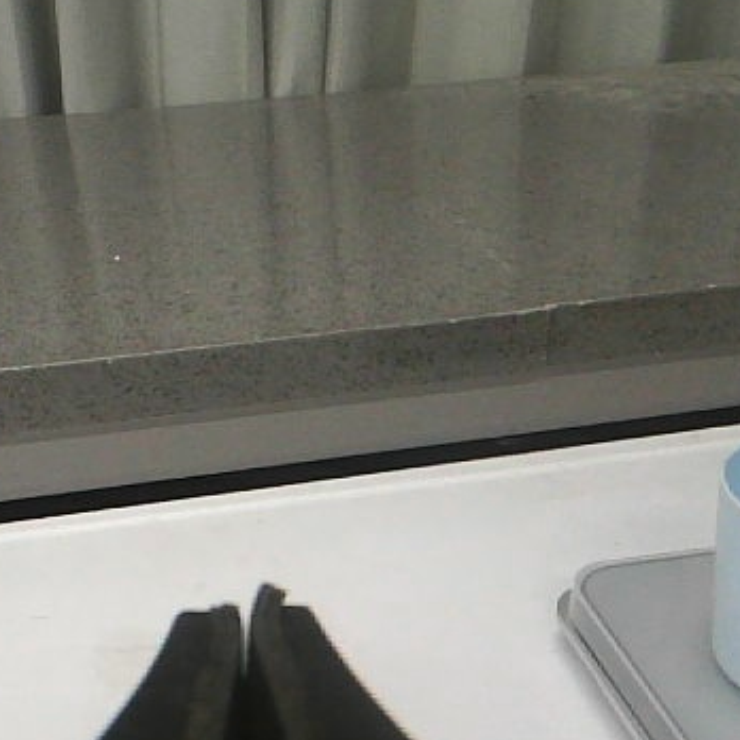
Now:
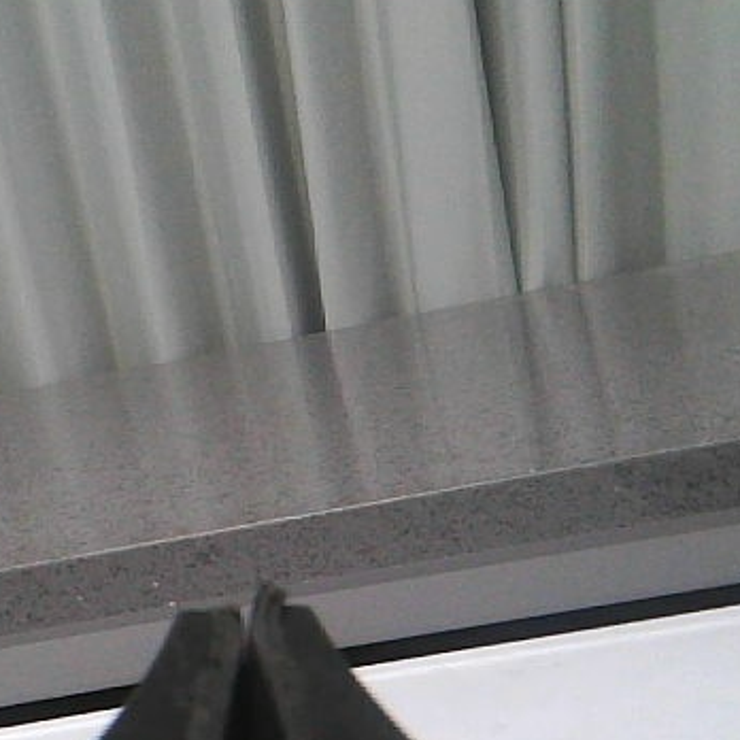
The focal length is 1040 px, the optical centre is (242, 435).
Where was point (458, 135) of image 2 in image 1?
out of view
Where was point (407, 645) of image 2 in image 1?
[118, 493]
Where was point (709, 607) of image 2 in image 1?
[393, 468]
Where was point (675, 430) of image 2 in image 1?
[391, 303]
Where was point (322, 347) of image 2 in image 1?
[57, 138]
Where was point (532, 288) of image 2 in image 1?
[280, 94]
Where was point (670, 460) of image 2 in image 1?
[384, 336]
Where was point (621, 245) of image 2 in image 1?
[371, 58]
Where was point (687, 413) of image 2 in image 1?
[405, 284]
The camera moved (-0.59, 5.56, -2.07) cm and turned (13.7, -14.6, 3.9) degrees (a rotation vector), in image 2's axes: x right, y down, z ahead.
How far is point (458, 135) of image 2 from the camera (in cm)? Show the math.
Same point in image 1: out of view, so can't triangulate
Depth by eye ≈ 111.6 cm
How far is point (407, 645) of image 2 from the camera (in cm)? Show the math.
Same point in image 1: (118, 493)
Lens distortion: small
With the camera's turn undone = (118, 493) rotated by (-13.7, 14.6, -3.9) degrees = (399, 752)
Parallax in y = 752 − 645 = 107 px
Pixels from centre = 752 − 435 = 317 px
Depth = (focal length × move down − pixels from centre × move ahead) / parallax = (1040 × 5.56 − 317 × (-2.07)) / 107 = (5782.4 − (-656.19)) / 107 = 6438.59 / 107 = 60.2 cm
